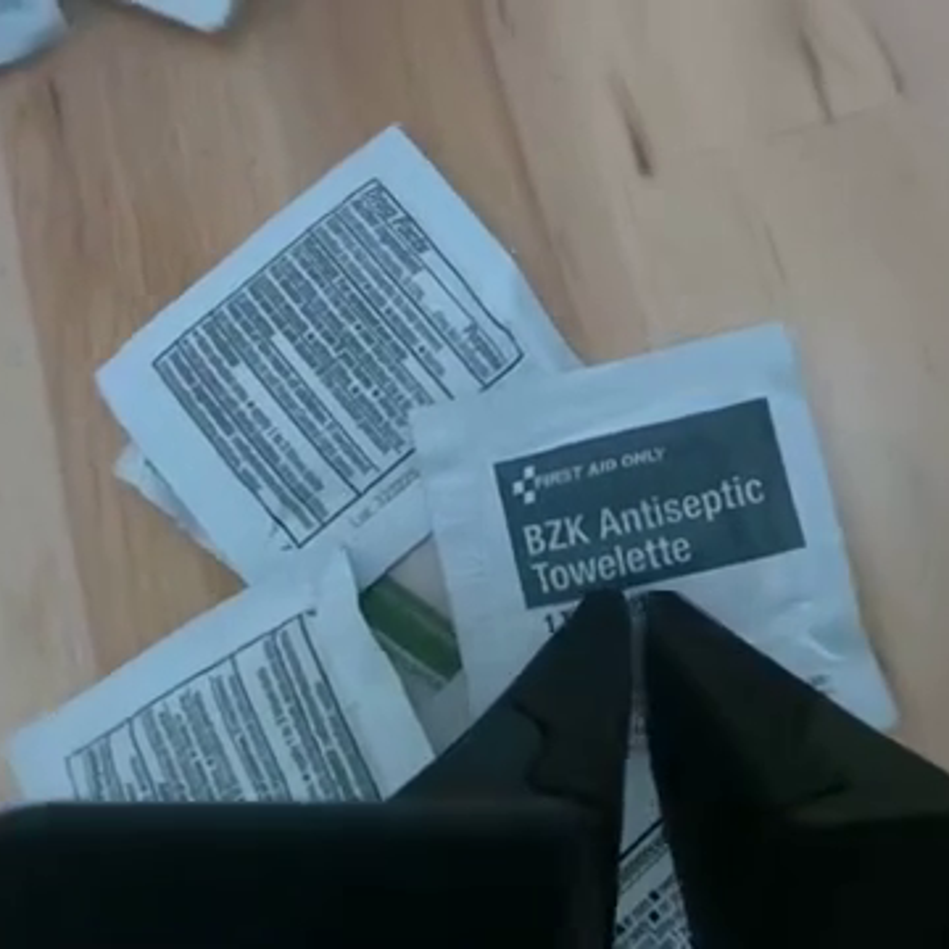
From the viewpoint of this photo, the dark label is 4.4 inches away.
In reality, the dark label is 0.8 inches wide.
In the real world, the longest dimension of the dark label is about 1.4 inches.
